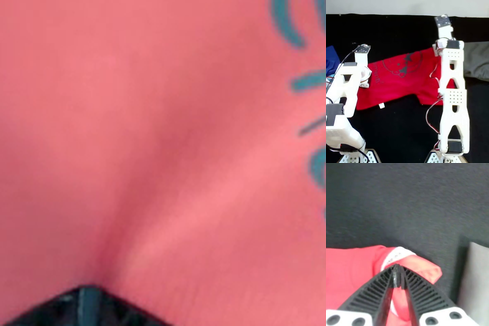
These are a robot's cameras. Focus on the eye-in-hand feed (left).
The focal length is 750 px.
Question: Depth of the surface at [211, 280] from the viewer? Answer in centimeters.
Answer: Roughly 14.0 cm

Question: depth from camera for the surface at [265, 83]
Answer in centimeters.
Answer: Roughly 13.3 cm

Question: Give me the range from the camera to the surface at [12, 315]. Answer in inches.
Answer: Roughly 5.4 in

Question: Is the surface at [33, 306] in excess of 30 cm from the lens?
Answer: No

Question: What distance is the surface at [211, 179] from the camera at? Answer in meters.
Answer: Roughly 0.136 m

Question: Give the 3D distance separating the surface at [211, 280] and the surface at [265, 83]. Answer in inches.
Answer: Roughly 1.5 in

